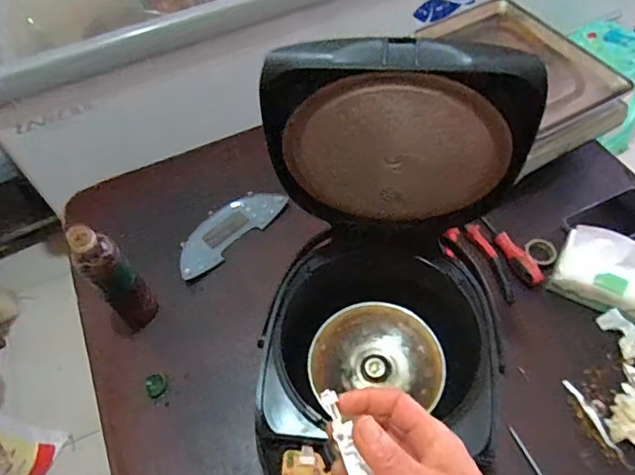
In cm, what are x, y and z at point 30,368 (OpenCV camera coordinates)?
(-94.4, 43.1, 165.9)

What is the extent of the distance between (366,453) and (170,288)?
1.832 feet

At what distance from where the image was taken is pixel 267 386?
0.557 metres

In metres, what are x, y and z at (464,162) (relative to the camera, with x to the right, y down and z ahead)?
(0.154, -0.079, 0.529)

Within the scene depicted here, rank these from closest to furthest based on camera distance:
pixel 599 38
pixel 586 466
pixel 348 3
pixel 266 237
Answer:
pixel 586 466, pixel 266 237, pixel 599 38, pixel 348 3

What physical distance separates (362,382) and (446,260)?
19.6cm

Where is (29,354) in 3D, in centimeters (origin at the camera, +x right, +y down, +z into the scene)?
(-95.7, 38.8, 167.3)

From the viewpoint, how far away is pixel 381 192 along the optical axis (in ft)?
1.917

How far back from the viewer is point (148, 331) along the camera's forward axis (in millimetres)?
767

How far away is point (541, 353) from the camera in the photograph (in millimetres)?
711

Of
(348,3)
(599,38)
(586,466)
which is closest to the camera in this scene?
(586,466)

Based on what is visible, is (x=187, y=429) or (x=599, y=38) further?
(x=599, y=38)

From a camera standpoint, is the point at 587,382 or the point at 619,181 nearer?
the point at 587,382

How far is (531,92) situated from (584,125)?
58.6 cm

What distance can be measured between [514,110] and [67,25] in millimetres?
1740

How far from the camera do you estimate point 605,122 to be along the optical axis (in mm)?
901

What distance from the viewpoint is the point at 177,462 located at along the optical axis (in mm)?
667

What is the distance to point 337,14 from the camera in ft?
6.664

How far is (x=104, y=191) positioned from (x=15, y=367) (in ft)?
3.271

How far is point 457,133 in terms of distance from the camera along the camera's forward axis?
1.632ft

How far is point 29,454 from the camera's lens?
1305 millimetres

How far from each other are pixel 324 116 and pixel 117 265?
0.361 m
